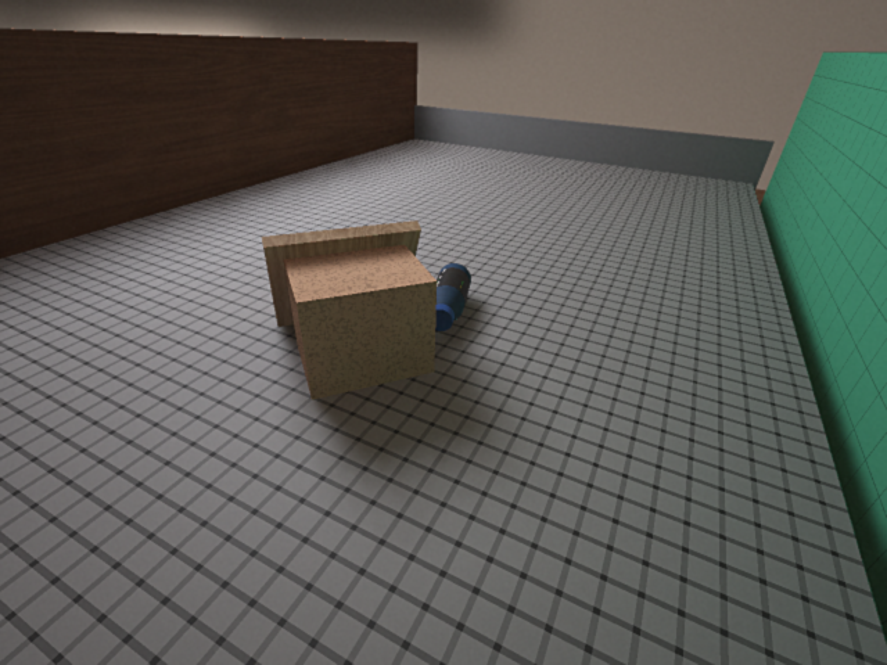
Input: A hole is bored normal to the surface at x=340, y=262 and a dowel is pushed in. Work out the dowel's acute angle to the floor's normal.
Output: 0°
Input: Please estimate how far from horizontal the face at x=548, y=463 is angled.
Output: 0°
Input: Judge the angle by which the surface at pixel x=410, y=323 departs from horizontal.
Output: 90°
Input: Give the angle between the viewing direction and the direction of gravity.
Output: 57°
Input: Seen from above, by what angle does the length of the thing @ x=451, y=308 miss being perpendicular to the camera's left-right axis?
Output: 9°
